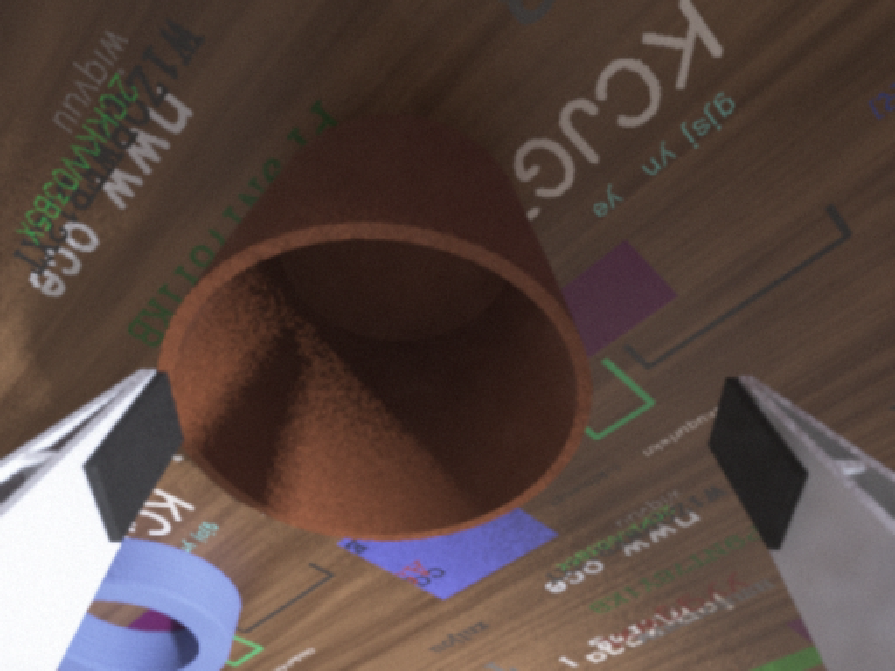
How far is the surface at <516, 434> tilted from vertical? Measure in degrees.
approximately 4°
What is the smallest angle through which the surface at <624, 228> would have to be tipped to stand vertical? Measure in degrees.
approximately 90°
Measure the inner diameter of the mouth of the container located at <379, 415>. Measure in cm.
approximately 9.0 cm
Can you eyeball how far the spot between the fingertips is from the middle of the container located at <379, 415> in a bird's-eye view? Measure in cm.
approximately 3.4 cm
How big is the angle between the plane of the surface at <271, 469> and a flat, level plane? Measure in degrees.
approximately 87°
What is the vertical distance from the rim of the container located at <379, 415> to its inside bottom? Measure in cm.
approximately 8.0 cm
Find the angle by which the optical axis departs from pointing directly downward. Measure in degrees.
approximately 37°
